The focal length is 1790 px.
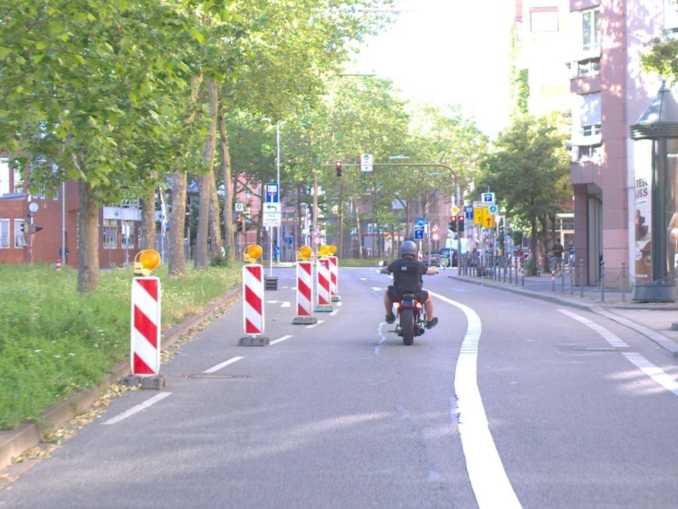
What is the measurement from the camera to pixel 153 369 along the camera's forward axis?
62.1ft

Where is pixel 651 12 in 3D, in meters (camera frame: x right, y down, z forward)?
(9.56, -7.36, 54.72)

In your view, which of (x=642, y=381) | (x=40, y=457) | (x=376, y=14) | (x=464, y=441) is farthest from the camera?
(x=376, y=14)

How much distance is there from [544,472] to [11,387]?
416 centimetres

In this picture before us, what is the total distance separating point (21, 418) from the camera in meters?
13.1

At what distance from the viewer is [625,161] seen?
183 ft

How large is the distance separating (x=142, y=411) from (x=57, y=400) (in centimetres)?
162

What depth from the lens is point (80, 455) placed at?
12.9 m

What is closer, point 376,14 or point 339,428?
point 339,428

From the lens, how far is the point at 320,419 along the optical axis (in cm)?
1563

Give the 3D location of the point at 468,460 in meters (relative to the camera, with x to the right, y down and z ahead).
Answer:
(0.92, 1.45, 12.69)

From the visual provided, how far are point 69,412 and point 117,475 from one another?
303 centimetres

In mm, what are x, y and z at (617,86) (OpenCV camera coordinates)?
(8788, -5248, 56421)

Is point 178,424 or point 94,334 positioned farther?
point 94,334

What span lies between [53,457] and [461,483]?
3.03 m

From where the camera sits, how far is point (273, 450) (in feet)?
43.5

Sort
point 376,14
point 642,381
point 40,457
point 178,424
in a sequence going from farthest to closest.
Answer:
point 376,14
point 642,381
point 178,424
point 40,457

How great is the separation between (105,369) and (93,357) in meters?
0.53

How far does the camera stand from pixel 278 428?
1479 cm

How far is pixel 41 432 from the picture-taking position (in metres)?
13.0

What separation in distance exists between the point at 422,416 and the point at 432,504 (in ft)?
17.9

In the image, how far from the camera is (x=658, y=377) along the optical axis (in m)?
21.1

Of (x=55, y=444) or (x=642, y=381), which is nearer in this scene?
(x=55, y=444)
